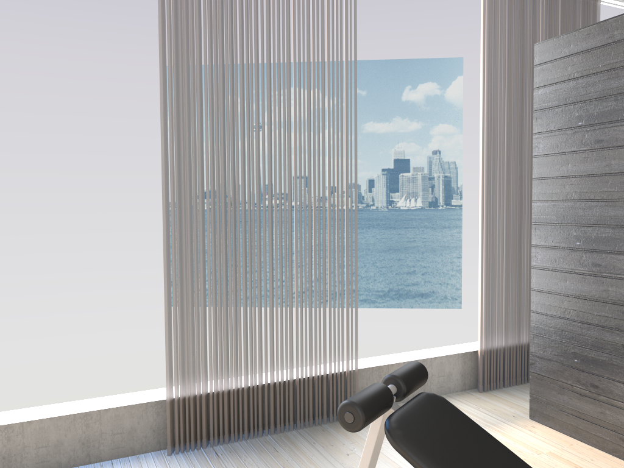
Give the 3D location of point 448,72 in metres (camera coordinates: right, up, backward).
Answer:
(7.95, 9.40, -31.39)

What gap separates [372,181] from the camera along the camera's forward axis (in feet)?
105

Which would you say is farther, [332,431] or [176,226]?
[332,431]

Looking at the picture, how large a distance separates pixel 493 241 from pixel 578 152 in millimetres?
921

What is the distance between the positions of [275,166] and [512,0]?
2029 mm

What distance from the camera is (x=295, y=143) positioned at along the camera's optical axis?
2929 mm

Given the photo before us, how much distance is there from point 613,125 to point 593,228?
0.51 meters

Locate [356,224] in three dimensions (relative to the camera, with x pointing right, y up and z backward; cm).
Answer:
(26, 5, -312)

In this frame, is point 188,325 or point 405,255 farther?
point 405,255

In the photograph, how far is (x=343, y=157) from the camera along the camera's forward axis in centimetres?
3212

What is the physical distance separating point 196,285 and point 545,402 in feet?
6.68

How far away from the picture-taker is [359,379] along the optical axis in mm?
3261

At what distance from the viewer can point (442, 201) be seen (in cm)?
3181

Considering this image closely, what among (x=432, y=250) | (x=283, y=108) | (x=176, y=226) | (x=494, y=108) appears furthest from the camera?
(x=432, y=250)

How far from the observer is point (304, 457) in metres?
2.68

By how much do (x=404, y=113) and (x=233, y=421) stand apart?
1202 inches

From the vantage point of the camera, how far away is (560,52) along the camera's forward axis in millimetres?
2878

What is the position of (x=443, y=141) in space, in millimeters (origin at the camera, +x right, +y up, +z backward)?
(7721, 5403, -31626)

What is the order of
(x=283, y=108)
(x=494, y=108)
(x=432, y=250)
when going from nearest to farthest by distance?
(x=283, y=108) → (x=494, y=108) → (x=432, y=250)

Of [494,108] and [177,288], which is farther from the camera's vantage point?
[494,108]

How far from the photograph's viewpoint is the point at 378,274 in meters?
32.3

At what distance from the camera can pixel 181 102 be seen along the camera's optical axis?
8.72 ft

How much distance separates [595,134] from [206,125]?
1946mm
